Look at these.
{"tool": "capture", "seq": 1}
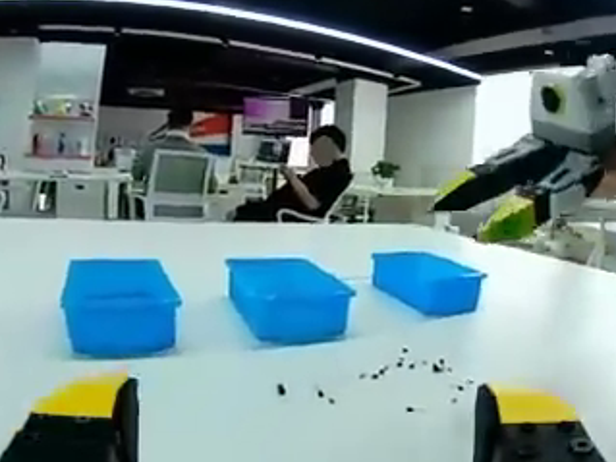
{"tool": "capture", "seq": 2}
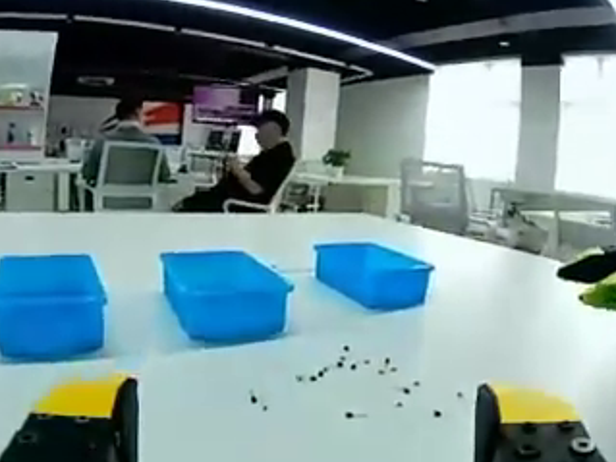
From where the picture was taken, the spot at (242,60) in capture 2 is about 15.5 feet away.
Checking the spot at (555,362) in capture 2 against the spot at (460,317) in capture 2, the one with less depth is the spot at (555,362) in capture 2.
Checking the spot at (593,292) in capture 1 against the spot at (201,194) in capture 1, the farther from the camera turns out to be the spot at (201,194) in capture 1.
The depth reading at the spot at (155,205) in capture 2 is 9.1 feet.
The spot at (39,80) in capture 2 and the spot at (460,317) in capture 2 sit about 13.7 feet from each other.
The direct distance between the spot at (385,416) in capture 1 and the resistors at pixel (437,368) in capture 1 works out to 0.4 feet.
